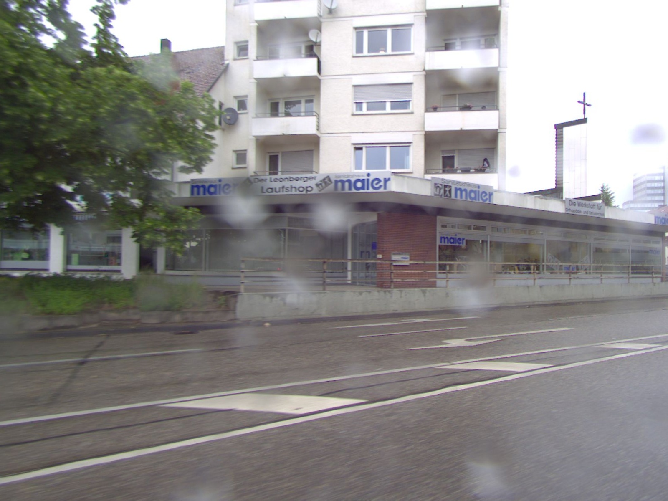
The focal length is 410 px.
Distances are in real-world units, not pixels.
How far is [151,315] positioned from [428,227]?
32.9 ft

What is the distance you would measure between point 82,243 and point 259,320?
1594 centimetres

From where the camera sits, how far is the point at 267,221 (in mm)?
16020

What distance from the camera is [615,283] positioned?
18745 millimetres

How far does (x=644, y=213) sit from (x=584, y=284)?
6.64 metres

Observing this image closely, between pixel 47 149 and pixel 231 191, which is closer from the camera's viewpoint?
pixel 47 149

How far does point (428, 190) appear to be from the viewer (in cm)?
1394

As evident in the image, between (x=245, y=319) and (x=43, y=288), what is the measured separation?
15.7 feet

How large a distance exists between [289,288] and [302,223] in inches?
151

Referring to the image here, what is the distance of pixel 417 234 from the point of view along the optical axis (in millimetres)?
15517

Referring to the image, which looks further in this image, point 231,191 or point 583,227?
point 583,227

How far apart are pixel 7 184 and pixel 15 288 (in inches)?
100

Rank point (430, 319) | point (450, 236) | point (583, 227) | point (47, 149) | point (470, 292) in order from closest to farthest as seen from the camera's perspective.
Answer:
point (47, 149), point (430, 319), point (470, 292), point (450, 236), point (583, 227)

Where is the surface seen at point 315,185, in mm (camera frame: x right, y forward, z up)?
(-613, 13846, 2096)

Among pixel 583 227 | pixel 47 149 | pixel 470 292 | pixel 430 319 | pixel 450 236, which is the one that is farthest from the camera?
pixel 583 227

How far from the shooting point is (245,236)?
1670cm

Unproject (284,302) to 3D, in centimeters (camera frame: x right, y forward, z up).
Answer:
(-133, 1118, -133)

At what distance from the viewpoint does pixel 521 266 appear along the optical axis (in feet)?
61.5

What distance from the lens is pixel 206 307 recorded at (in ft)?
35.6

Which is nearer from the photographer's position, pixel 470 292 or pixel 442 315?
pixel 442 315

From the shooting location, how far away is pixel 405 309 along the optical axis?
41.9ft

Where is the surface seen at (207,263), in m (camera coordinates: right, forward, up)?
(-5.12, 17.16, -0.51)

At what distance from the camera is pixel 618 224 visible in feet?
71.8
